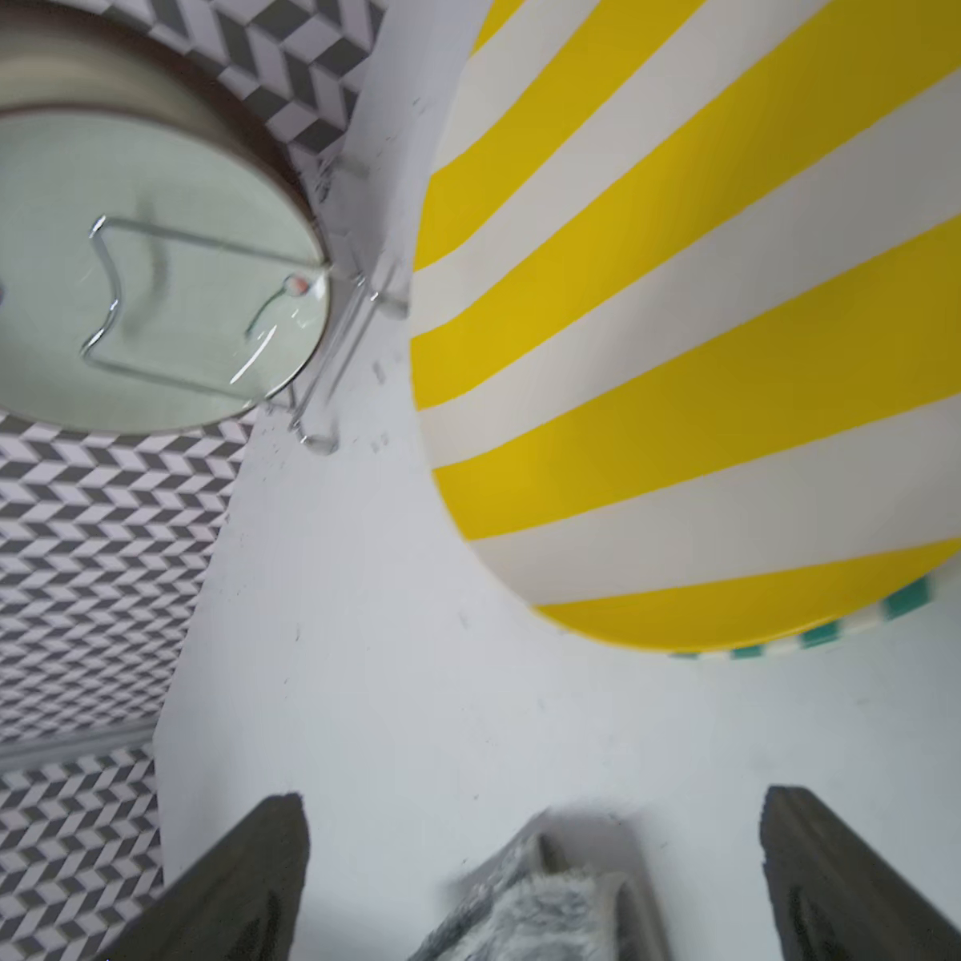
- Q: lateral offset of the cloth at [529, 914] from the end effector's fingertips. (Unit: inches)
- Roughly 0.7 inches to the right for the cloth at [529, 914].
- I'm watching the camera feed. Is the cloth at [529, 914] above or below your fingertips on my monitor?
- In the frame, the cloth at [529, 914] is below the fingertips.
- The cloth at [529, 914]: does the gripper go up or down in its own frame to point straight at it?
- For pointing at the cloth at [529, 914], the required vertical shift in the gripper's frame is down.
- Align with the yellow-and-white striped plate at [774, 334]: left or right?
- Hmm, right.
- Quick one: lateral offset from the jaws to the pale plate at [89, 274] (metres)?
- Approximately 0.167 metres to the left.
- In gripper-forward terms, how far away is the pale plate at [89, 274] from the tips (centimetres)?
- The pale plate at [89, 274]: 18.2 centimetres.
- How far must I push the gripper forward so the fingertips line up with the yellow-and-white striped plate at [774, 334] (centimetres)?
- Close to 7.6 centimetres.
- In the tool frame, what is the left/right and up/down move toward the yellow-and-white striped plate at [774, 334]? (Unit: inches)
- In gripper coordinates, pointing the fingers straight at the yellow-and-white striped plate at [774, 334] calls for a shift of 2.9 inches to the right and 2.4 inches up.
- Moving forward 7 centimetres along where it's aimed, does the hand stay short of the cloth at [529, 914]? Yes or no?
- No.
